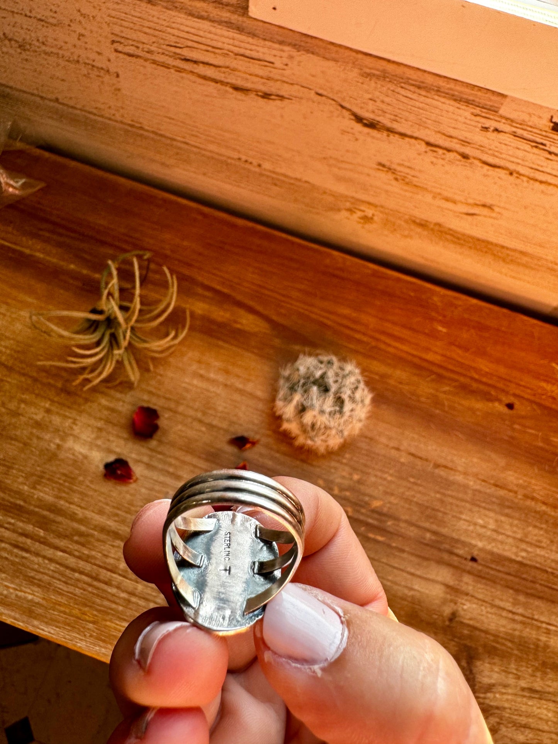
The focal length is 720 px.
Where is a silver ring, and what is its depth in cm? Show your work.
Location: (231, 547)
Endpoints: (209, 629), (251, 472)
Apparent size = √((251 - 209)² + (629 - 472)²) = 163 px
Physical size ≈ 2.6 cm
Depth = focal length · physical size / apparent size = 720 · 2.6 / 163 = 11.5 cm
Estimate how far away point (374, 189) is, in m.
0.17
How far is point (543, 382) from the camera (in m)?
0.17
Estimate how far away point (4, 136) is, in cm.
17.6
